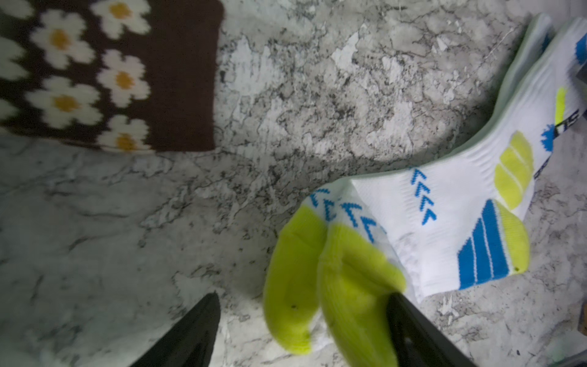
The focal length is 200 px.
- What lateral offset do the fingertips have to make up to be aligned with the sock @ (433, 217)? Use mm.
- 93 mm right.
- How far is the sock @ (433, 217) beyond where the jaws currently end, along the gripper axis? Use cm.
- About 5.6 cm.
